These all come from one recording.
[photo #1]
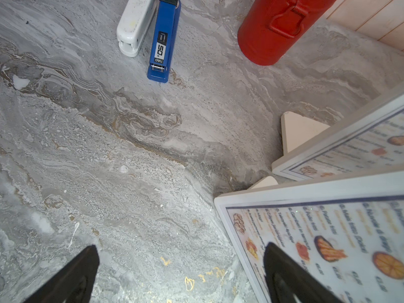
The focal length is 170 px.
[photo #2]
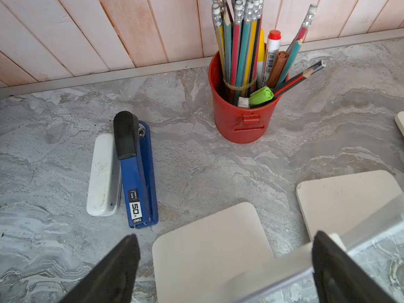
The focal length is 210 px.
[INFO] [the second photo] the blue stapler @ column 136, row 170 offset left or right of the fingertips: left: 11.4 centimetres
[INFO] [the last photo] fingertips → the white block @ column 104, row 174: 24.6 centimetres
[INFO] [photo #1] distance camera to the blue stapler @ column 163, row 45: 23.1 centimetres
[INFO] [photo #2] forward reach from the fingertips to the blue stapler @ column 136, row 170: 15.8 centimetres
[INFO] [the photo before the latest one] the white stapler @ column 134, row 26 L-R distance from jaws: left: 6.2 centimetres
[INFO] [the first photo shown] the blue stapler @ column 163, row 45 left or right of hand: left
